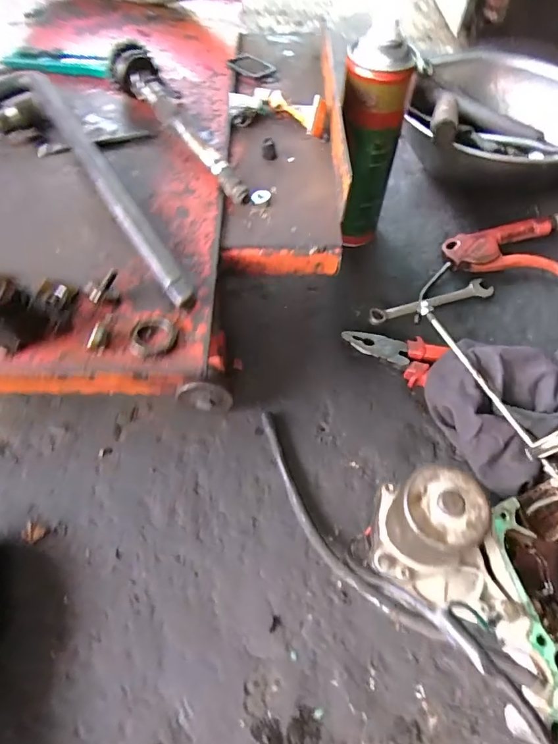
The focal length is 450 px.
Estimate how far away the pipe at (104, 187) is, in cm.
33.6
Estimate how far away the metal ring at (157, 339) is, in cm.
26.6
